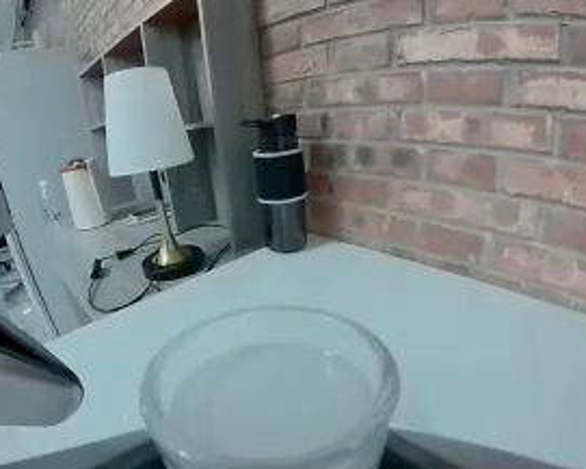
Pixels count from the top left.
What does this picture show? It shows a clear glass container held up close over a white table, with a lamp, a dark bottle and a brick wall in the background.
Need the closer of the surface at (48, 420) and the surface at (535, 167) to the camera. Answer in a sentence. Measured from the camera, the closer of the surface at (48, 420) and the surface at (535, 167) is the surface at (48, 420).
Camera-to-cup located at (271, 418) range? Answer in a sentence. From where the picture was taken, the cup located at (271, 418) is about 0.064 metres away.
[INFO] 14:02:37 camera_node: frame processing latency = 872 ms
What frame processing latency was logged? The logged frame processing latency was 872 ms.
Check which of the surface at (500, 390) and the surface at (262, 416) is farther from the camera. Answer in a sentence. Comparing how far the surface at (500, 390) and the surface at (262, 416) are from the camera, the farther is the surface at (500, 390).
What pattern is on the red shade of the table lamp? The lamp's shade is white rather than red, and it looks plain.
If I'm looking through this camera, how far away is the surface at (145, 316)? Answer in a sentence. The surface at (145, 316) lies at roughly 0.436 metres from the camera.
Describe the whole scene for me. A clear glass bowl or cup sits close to the camera at a white table, with parts of a gripper at the edges of the view. Behind it are a dark bottle and a table lamp with a white shade, with a loose black cord near the lamp. A brick wall fills the right side, and there are grey shelves on the left.
